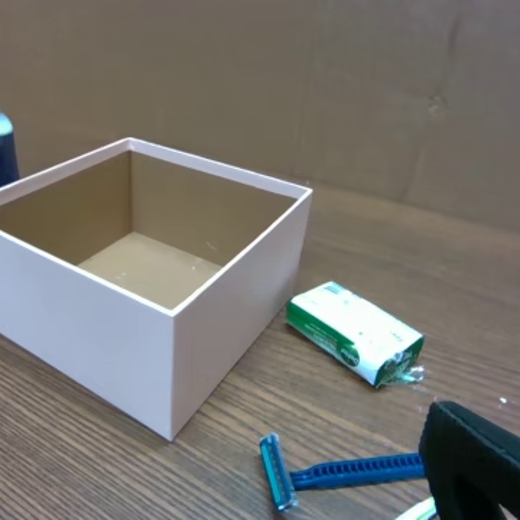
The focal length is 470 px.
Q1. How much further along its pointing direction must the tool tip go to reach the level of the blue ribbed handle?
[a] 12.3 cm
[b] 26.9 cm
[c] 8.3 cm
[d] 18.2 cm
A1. a

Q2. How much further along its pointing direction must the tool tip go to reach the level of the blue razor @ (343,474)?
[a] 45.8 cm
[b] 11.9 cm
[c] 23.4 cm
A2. b

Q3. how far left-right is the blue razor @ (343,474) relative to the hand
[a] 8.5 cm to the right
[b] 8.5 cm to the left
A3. a

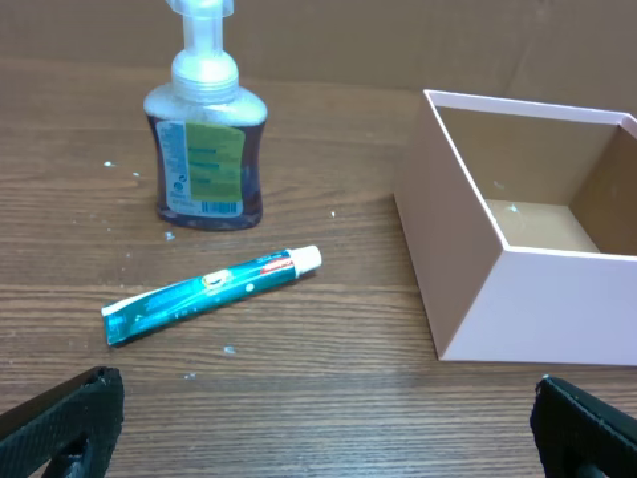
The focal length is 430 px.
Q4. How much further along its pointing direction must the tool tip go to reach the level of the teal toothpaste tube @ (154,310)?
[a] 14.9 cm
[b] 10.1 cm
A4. a

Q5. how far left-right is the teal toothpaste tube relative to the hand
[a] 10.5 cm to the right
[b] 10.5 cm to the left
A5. b

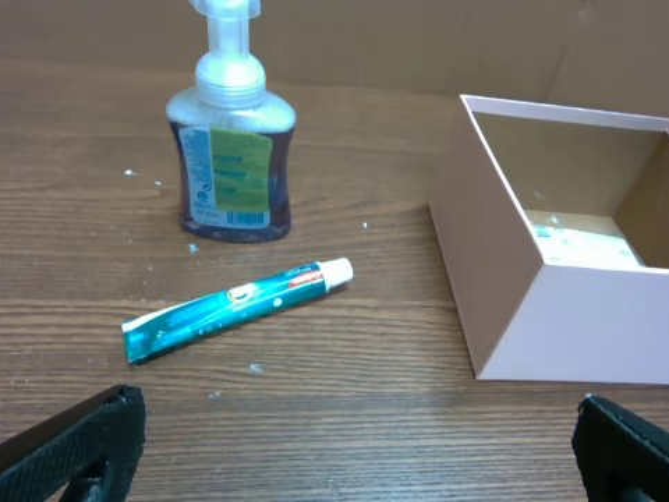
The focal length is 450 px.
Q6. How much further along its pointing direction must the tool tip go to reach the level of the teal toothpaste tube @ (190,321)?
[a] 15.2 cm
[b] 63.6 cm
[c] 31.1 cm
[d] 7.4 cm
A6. a

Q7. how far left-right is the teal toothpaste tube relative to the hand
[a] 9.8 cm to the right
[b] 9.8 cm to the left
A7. b

